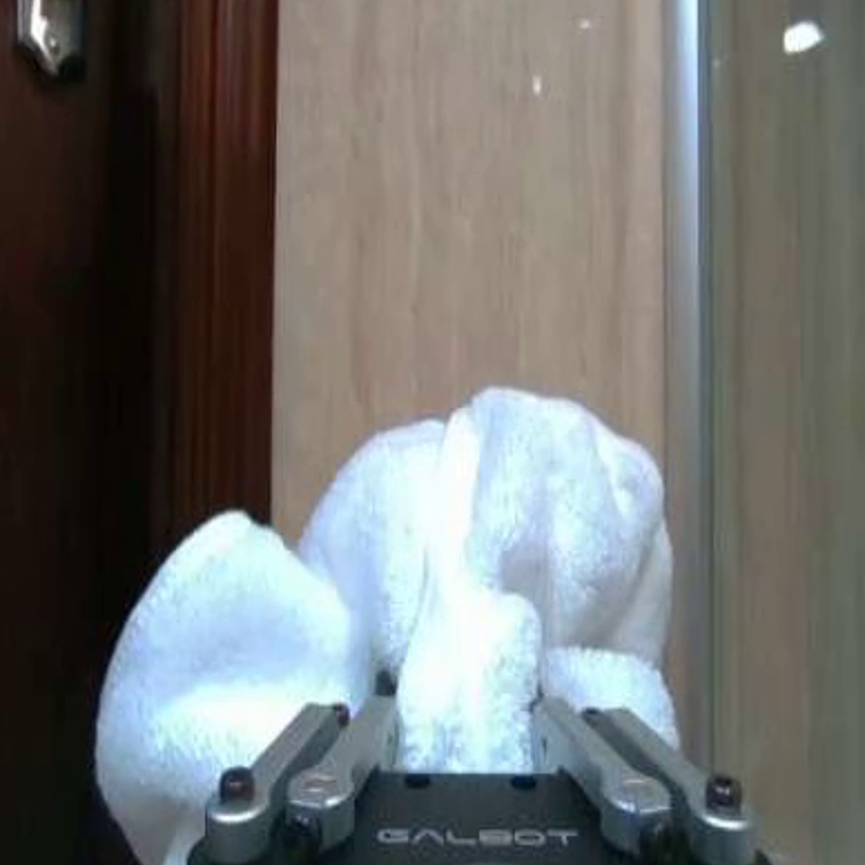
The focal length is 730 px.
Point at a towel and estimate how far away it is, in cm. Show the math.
Location: (484, 556)
Edges: (102, 788), (663, 525)
Size in the image = sqrt((663 - 102)**2 + (788 - 525)**2) = 620 px
Physical size ~ 17.9 cm
Depth = focal length * physical size / size in the image = 730 * 17.9 / 620 = 21.1 cm
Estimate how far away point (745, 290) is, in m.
0.801
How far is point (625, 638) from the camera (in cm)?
22.6
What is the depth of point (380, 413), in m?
0.582
